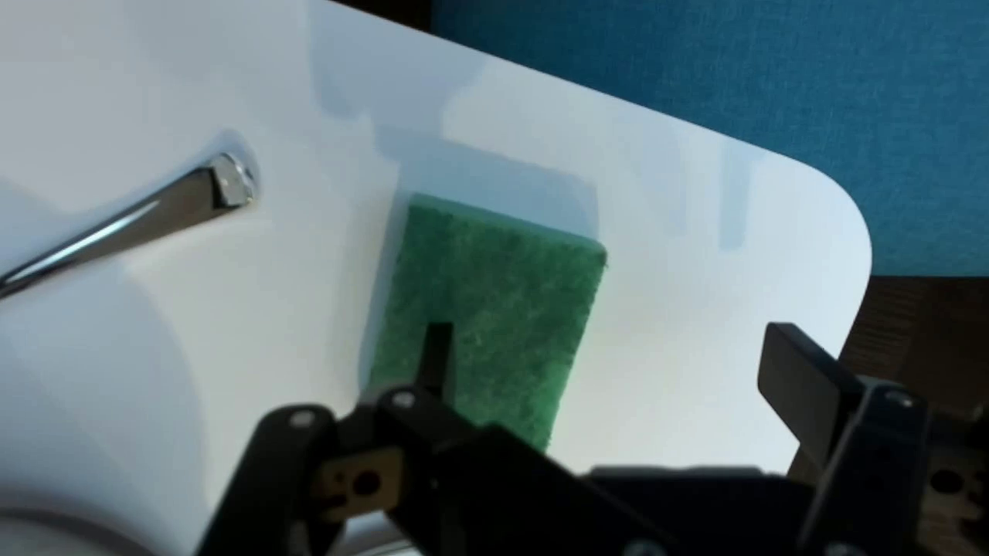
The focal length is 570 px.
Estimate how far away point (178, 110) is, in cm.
16.9
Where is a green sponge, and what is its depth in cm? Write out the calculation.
Pixel: (496, 275)
Endpoints: (389, 295), (576, 347)
Apparent size = √((576 - 389)² + (347 - 295)²) = 194 px
Physical size ≈ 5.9 cm
Depth = focal length × physical size / apparent size = 570 × 5.9 / 194 = 17.3 cm
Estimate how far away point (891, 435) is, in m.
0.096
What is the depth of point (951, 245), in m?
0.410
